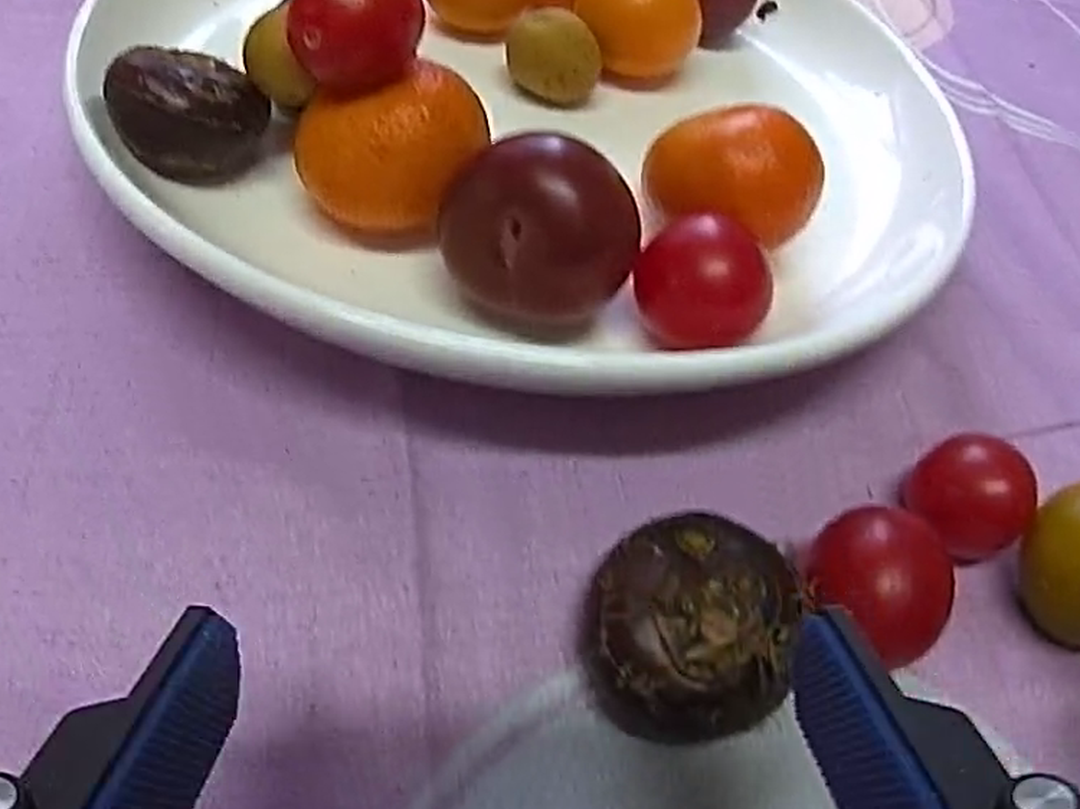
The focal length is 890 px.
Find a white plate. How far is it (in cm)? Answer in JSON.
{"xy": [882, 242], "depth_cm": 22.1}
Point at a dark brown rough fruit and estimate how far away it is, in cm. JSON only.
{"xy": [697, 606], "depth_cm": 14.5}
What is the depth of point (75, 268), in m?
0.195
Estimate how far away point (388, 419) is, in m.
0.182
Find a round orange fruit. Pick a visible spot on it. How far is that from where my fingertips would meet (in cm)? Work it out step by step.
Where the fingertips would meet: pixel (511, 626), depth ≈ 13.1 cm
Round orange fruit: pixel (378, 159), depth ≈ 18.1 cm
Ahead = object depth - fingertip depth = 18.1 - 13.1 = 5.0 cm
Right of the fingertips ≈ -2.8 cm
Down from the fingertips ≈ -8.5 cm
Straight-line distance = √(ahead² + right² + down²) = √(5.0² + (-2.8)² + (-8.5)²) = 10.3 cm
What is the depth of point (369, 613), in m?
0.157
